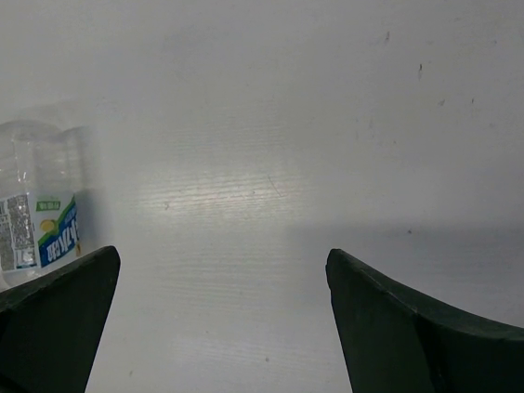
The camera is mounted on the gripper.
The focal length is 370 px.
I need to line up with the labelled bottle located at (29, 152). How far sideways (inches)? 7.3 to the left
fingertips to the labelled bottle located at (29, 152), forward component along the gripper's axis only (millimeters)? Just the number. 174
